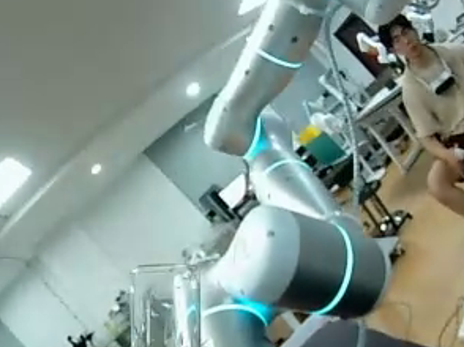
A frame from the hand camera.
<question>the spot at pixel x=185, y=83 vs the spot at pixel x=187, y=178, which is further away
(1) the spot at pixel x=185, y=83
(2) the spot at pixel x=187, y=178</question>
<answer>(2) the spot at pixel x=187, y=178</answer>
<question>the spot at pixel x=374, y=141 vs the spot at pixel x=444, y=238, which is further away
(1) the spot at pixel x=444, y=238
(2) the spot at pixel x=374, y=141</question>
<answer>(2) the spot at pixel x=374, y=141</answer>
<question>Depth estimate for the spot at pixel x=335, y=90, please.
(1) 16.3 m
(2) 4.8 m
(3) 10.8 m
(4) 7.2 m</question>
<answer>(2) 4.8 m</answer>
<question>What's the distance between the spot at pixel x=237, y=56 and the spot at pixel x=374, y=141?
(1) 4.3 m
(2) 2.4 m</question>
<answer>(2) 2.4 m</answer>
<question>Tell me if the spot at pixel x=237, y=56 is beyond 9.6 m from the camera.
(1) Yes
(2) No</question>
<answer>(2) No</answer>
